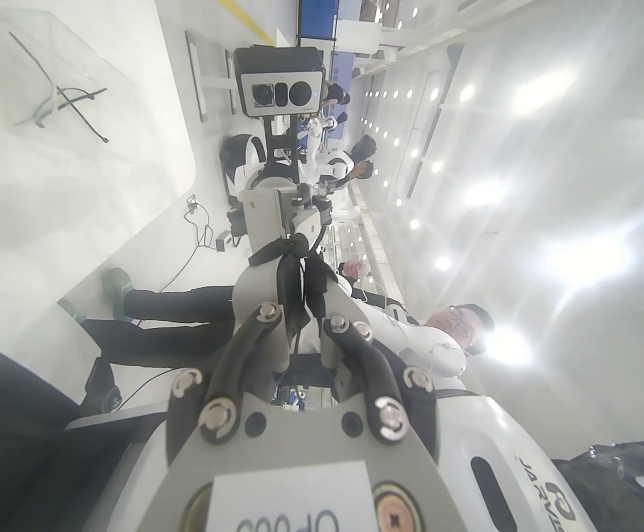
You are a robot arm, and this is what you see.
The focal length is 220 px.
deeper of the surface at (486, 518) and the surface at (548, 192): the surface at (548, 192)
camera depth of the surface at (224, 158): 2.1 metres
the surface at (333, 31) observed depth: 4.7 metres
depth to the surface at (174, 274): 1.6 metres
